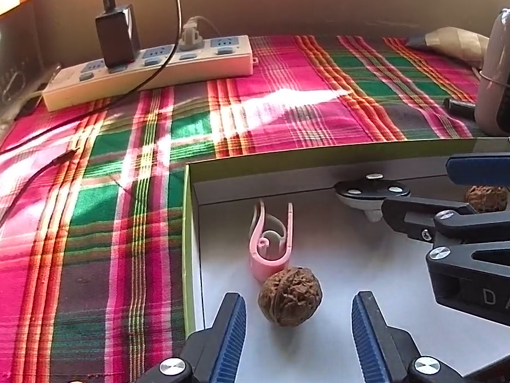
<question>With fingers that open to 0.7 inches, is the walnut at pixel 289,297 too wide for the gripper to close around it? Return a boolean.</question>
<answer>True</answer>
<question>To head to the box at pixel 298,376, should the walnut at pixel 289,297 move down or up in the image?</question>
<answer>down</answer>
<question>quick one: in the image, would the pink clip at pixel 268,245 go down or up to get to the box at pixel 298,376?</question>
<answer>down</answer>
